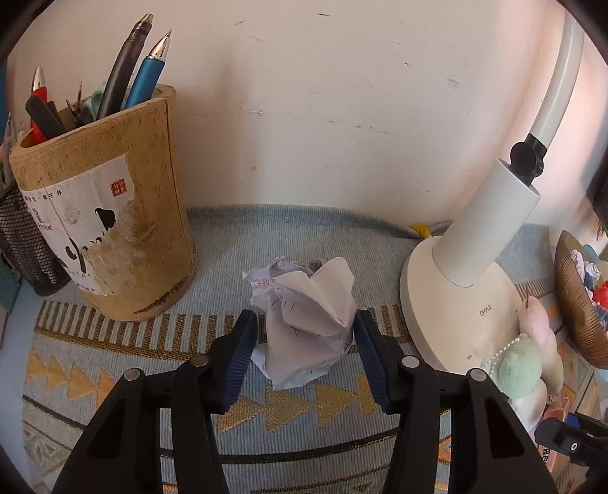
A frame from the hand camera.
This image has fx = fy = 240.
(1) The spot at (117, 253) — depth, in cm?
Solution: 8.3 centimeters
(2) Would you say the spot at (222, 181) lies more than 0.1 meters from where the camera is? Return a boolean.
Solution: true
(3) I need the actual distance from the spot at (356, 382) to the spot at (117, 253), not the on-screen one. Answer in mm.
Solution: 143 millimeters
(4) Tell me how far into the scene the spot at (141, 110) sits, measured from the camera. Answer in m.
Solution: 0.061 meters
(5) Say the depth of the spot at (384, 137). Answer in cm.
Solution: 15.5 centimeters
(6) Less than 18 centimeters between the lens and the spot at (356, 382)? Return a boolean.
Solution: true
